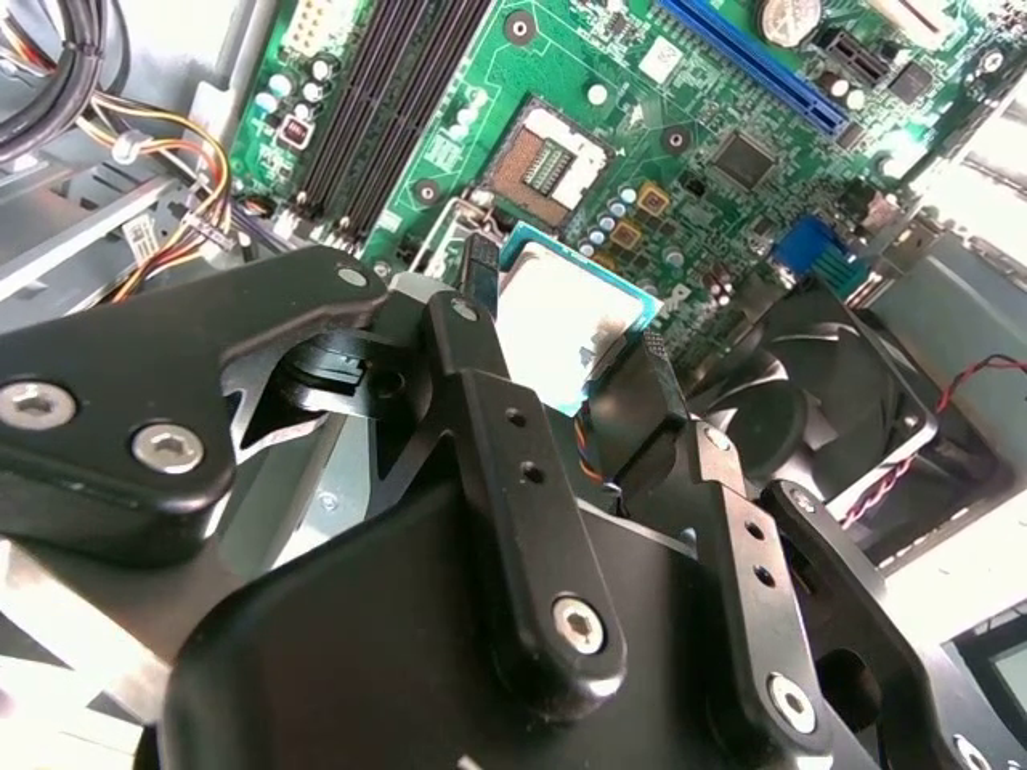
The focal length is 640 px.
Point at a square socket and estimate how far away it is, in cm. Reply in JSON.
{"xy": [546, 159], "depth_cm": 26.3}
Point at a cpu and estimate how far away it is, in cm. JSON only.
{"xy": [567, 321], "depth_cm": 14.4}
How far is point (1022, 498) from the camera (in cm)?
15.4
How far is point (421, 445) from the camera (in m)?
0.097
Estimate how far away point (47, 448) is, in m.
0.058
